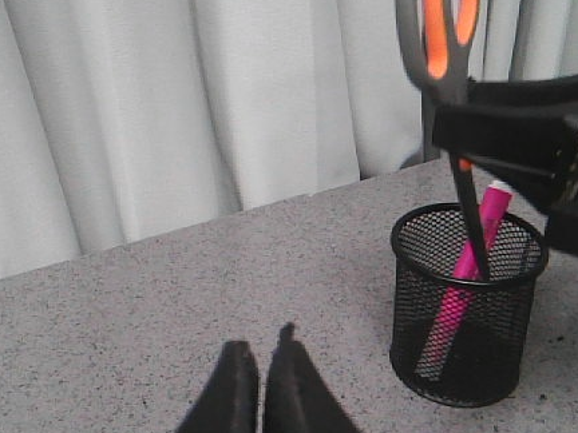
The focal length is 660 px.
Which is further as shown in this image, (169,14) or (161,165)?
(161,165)

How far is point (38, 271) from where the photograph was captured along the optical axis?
1.790ft

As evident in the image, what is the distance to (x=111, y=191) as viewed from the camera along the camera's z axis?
0.565m

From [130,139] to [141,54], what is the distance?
7.1cm

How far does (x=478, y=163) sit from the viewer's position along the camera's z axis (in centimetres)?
32.6

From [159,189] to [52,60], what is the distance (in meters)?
0.138

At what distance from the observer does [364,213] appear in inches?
24.17

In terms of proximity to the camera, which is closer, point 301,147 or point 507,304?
point 507,304

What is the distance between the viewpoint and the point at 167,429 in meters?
0.402

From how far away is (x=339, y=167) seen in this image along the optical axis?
2.150ft

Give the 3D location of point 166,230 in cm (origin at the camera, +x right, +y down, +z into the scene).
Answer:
(-11.2, 1.3, 59.7)

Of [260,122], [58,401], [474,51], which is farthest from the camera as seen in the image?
[474,51]

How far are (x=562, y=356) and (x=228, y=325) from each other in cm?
22.7

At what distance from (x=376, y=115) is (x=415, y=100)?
0.154ft

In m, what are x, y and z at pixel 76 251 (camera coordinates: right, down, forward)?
(-0.184, 0.031, 0.567)

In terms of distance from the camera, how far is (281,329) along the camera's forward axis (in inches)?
18.77

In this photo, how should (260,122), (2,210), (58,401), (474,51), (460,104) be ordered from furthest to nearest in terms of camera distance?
(474,51) > (260,122) > (2,210) > (58,401) > (460,104)

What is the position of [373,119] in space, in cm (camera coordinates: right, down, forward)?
(8.8, -10.1, 69.0)

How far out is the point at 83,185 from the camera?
0.557m

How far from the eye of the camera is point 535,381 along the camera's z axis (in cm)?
42.8

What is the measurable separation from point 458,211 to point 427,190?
0.727ft

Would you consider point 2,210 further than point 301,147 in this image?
No

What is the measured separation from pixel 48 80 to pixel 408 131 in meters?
0.382
